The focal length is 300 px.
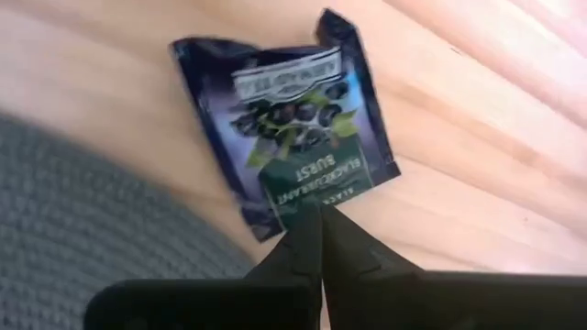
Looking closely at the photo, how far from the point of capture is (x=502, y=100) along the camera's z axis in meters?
0.135

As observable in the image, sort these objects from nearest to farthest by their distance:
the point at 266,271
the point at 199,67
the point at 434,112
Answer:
the point at 266,271, the point at 199,67, the point at 434,112

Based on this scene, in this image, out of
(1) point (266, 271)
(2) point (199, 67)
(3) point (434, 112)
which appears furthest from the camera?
(3) point (434, 112)

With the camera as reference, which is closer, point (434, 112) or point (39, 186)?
point (39, 186)

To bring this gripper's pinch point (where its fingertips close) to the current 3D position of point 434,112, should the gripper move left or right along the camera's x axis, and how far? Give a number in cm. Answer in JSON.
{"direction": "right", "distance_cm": 5.1}

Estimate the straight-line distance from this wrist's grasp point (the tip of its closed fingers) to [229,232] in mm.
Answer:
34

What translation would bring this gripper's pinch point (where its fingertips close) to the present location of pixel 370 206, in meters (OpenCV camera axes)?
(0.023, -0.002, 0.017)

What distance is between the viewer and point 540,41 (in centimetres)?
13.5

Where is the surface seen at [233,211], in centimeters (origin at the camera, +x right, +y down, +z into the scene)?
(-2.1, 1.6, 11.1)

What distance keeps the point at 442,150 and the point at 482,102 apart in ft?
0.095

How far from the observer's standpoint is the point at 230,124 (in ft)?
0.311

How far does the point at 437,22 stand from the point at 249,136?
9.1cm

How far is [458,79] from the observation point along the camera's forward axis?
127 millimetres

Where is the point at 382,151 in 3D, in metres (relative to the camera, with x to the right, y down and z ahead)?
(0.035, -0.006, 0.113)

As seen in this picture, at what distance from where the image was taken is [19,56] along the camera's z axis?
86mm

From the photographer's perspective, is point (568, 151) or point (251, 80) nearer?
point (251, 80)

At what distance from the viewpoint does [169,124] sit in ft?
0.328

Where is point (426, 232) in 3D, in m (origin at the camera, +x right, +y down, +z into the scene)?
(0.063, 0.030, 0.137)

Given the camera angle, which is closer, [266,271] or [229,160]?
[266,271]

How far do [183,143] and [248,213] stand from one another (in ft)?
0.110

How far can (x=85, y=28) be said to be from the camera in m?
0.089

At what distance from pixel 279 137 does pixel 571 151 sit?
159 mm

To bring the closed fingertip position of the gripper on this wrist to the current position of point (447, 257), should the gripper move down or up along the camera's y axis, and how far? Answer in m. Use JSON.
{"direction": "down", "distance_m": 0.025}

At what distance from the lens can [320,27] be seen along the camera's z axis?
9.2cm

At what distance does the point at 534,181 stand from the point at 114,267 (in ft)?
0.633

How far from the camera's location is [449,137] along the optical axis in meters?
0.131

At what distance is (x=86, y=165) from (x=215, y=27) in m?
0.061
